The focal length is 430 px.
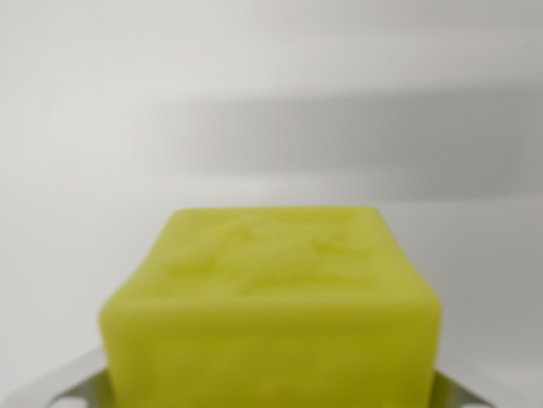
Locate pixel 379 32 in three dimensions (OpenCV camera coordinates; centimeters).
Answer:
(5.4, -9.1, 22.9)

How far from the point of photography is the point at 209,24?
23.1 cm

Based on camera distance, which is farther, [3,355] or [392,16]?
[3,355]

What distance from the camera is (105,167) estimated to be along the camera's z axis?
0.847 feet

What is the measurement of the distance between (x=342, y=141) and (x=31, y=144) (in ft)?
0.599

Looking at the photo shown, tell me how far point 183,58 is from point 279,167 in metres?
0.080

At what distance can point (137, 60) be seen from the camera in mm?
239

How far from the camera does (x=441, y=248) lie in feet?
0.870

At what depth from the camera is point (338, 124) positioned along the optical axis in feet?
0.803

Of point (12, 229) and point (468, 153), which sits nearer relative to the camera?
point (468, 153)

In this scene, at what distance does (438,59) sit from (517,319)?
0.171 metres

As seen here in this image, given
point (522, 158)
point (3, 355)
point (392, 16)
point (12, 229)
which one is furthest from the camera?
point (3, 355)

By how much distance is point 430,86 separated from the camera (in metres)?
0.236

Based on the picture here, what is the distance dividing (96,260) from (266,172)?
0.409 ft

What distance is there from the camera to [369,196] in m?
0.257

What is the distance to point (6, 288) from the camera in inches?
11.24

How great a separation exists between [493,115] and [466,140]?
1.9 cm

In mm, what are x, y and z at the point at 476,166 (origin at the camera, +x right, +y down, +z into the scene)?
(114, -23, 249)

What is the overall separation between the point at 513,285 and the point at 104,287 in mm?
261

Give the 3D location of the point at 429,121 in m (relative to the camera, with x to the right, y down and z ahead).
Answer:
(0.085, -0.047, 0.242)

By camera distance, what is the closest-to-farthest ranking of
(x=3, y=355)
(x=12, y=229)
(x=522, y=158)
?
(x=522, y=158) → (x=12, y=229) → (x=3, y=355)

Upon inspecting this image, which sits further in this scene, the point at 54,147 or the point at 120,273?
the point at 120,273

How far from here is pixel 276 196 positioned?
259mm
